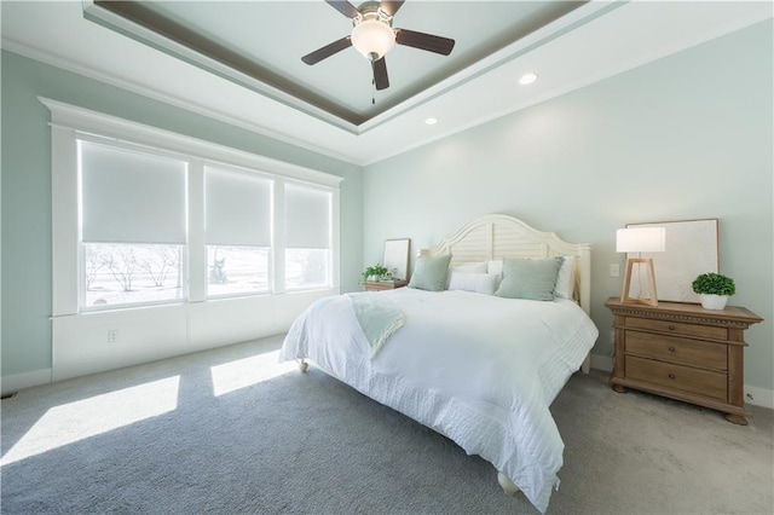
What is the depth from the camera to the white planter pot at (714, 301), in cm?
195.6
